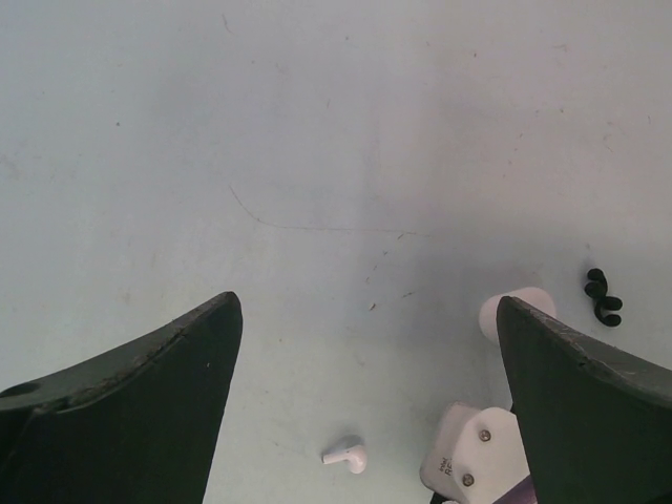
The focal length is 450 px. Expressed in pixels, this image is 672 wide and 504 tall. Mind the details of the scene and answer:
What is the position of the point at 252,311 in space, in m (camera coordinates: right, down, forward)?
(-0.061, 0.044, 0.338)

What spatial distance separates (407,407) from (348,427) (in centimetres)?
4.8

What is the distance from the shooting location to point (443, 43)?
1.360 feet

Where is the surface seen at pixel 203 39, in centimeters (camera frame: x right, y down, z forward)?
(-10.8, -17.4, 37.7)

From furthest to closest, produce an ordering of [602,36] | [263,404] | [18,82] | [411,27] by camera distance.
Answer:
[602,36]
[411,27]
[18,82]
[263,404]

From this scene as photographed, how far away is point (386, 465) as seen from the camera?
33.0 cm

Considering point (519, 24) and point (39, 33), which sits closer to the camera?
point (39, 33)

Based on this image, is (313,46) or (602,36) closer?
(313,46)

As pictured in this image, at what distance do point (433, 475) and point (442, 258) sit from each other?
195mm

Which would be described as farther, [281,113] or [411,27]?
[411,27]

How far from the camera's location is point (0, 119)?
33.9 cm

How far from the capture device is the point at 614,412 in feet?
0.250

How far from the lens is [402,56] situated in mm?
404

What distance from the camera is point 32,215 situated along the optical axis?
329mm

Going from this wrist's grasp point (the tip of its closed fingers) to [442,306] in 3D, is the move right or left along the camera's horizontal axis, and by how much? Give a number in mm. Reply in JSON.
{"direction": "right", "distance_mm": 77}

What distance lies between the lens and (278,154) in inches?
14.41

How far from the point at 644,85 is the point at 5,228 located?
0.582 m

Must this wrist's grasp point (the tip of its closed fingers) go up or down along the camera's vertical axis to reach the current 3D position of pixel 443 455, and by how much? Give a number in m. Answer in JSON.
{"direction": "down", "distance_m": 0.076}

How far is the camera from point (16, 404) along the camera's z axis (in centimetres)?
7.2

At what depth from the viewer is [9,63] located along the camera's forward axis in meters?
0.348

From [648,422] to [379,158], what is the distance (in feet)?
1.084

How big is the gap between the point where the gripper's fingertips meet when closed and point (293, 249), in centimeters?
20.8

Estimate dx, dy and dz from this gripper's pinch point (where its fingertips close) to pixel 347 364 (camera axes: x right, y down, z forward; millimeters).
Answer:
(-1, 67, 191)

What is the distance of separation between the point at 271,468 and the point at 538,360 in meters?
0.259

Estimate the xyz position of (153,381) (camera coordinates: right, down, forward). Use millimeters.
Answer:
(-40, 29, 103)

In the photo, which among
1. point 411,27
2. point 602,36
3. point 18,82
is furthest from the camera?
point 602,36

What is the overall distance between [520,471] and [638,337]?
27.3cm
